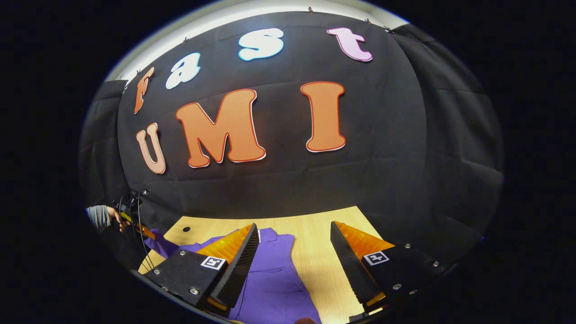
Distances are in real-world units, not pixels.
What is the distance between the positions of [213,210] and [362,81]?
39.79 inches

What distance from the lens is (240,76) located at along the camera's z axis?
41.2 cm

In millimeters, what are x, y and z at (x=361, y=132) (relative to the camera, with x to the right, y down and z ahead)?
(303, -157, 531)

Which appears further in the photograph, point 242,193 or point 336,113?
point 242,193

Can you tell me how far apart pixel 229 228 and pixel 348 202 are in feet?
2.119

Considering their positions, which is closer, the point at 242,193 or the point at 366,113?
the point at 366,113

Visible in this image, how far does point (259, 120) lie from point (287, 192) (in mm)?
368

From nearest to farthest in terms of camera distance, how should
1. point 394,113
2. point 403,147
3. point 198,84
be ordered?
point 198,84, point 394,113, point 403,147

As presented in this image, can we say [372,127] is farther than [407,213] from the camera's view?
No

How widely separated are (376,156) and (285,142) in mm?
424

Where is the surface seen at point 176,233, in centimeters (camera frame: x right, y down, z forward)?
(-64.0, 43.7, 54.1)

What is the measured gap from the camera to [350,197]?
2.241 feet

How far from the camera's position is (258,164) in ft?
1.832

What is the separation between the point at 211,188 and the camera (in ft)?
1.987

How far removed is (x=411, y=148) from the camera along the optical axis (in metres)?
0.551

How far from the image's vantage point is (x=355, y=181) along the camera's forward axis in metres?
0.635

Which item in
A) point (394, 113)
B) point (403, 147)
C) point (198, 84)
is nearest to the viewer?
point (198, 84)

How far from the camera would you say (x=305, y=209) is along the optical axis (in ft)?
2.284

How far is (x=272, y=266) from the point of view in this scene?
37.3 centimetres

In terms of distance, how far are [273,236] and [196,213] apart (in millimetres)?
499

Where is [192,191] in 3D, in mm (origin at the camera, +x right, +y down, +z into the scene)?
(-489, 144, 607)

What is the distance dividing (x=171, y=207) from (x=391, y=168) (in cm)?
129.0

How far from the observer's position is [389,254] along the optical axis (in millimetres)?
59
